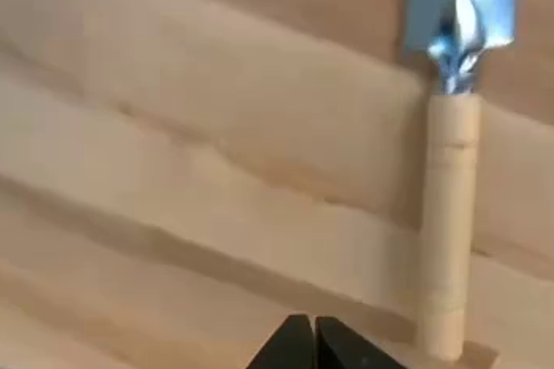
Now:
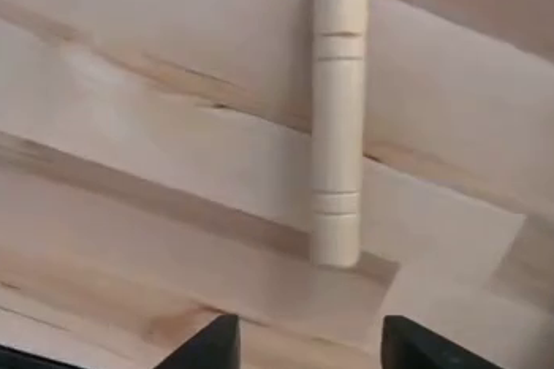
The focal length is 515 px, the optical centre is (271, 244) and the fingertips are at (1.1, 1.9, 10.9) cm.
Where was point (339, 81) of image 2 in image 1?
[450, 186]
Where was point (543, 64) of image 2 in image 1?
out of view
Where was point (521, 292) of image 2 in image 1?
out of view
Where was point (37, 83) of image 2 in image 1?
[166, 178]
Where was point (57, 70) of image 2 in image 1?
[186, 168]
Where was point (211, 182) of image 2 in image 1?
[323, 273]
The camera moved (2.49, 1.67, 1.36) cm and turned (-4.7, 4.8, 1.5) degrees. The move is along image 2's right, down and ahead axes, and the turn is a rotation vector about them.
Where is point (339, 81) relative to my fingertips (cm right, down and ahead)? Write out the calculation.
In image 1: (450, 186)
Lens distortion: small
Corrected for the turn = (450, 186) rotated by (4.7, -4.8, -1.5) degrees = (403, 141)
Shift in x = 403 − 339 = 64 px
Pixels from centre = 403 − 271 = 132 px
Depth = (focal length × move right − pixels from centre × move ahead) ÷ shift = (515 × 2.49 − 132 × 1.36) ÷ 64 = (1282.35 − 179.52) ÷ 64 = 1102.83 ÷ 64 = 17.2 cm
Right of the camera = (x − centre x) × depth ÷ focal length = (339 − 271) × 17.2 ÷ 515 = 2.3 cm
Down from the camera = (y − centre y) × depth ÷ focal length = (81 − 244) × 17.2 ÷ 515 = -5.4 cm
From the fingertips = (right, down, depth) − fingertips = (2.3, -5.4, 17.2) − (1.1, 1.9, 10.9) = (1.2, -7.3, 6.3) cm
Between the fingers? no
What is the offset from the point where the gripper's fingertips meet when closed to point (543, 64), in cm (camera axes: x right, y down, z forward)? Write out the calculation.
In image 1: out of view, so can't triangulate
Estimated depth ≈ 17.7 cm
Right of the camera ≈ 9.5 cm
Down from the camera ≈ -6.3 cm
From the fingertips = (right, down, depth) − fingertips = (9.5, -6.3, 17.7) − (1.1, 1.9, 10.9) = (8.4, -8.2, 6.8) cm
Between the fingers? no
